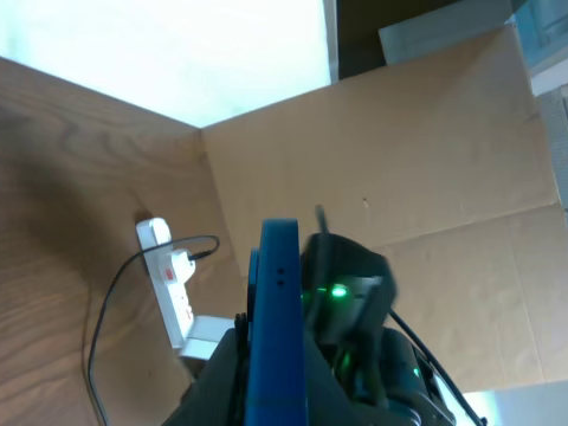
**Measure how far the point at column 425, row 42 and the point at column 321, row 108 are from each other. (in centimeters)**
Approximately 29.2 centimeters.

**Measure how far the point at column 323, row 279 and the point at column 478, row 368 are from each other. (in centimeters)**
Approximately 85.2 centimeters.

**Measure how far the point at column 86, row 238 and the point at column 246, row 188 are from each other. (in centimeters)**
Approximately 55.5 centimeters.

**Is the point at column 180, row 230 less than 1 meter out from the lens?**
yes

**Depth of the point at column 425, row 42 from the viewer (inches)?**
The depth is 36.4 inches.

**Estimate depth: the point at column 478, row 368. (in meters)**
Close to 0.912 meters.

